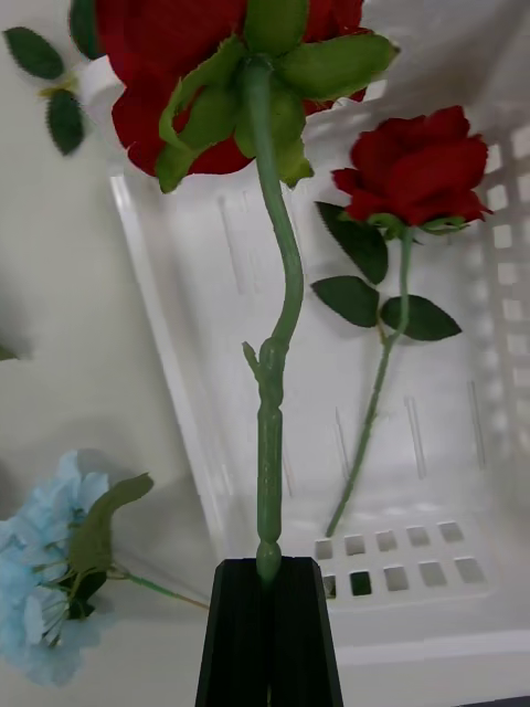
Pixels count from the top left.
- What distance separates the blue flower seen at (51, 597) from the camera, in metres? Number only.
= 0.331
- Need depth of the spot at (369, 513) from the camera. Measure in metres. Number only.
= 0.357
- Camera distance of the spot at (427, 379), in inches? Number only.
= 13.0
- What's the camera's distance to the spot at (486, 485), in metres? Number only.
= 0.342
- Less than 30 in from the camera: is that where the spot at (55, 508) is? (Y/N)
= Y.
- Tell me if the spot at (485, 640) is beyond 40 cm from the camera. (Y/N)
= N.
